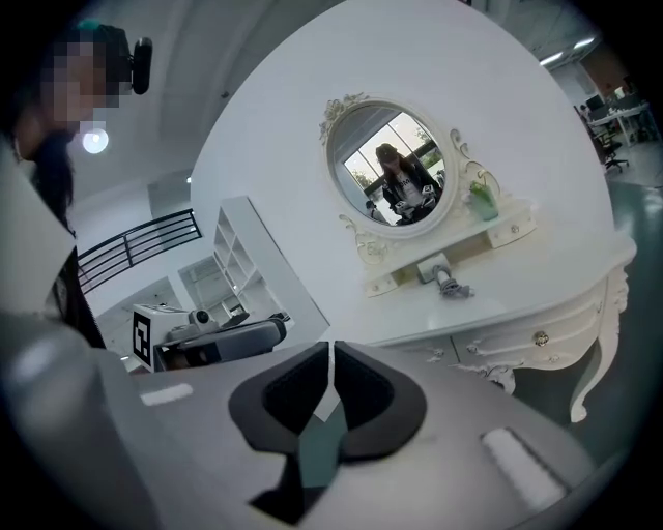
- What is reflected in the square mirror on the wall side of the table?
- The mirror is actually round, and it reflects a person with dark hair in front of bright windows.
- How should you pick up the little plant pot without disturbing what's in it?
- Grip its sides gently and keep it upright.
- What's the range from the camera to the hair dryer at (437, 273) (centimetres)?
- approximately 42.3 centimetres
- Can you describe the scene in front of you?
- I'm facing an ornate white dressing table with a mirror, a small green pot and a white and grey object with a cord on it. To the left are empty white shelves, a dark railing and part of a person wearing head-mounted gear. Office desks and a chair are visible in the background at the upper right.
